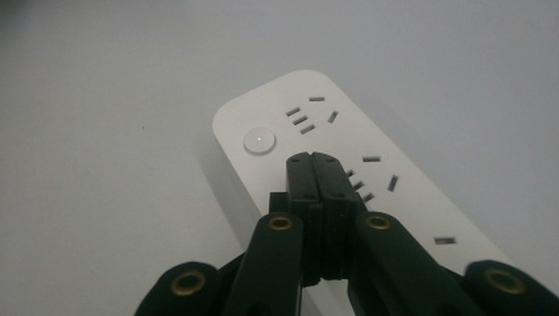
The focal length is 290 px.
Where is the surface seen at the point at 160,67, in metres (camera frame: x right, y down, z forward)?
(-0.088, -0.067, 0.212)

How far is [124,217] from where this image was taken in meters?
0.15

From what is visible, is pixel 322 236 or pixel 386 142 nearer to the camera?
pixel 322 236

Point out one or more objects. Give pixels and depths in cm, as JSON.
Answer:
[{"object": "round power button", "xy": [259, 141], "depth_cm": 13.5}]

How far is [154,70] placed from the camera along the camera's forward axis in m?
0.21

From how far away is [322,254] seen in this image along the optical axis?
0.08 meters

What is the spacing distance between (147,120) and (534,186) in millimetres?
229

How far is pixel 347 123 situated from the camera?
139 mm

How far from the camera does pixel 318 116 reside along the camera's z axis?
0.14 meters

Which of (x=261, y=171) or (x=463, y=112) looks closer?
(x=261, y=171)

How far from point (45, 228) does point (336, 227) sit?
16.0 cm

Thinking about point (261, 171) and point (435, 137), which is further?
point (435, 137)

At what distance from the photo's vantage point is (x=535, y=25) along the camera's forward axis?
219 mm

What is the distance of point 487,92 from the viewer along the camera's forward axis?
0.19 metres

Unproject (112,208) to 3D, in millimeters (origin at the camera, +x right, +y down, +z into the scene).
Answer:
(-91, 28, 155)

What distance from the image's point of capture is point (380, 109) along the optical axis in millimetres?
183

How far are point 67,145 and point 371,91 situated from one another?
19.8cm

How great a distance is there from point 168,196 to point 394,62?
0.18 meters
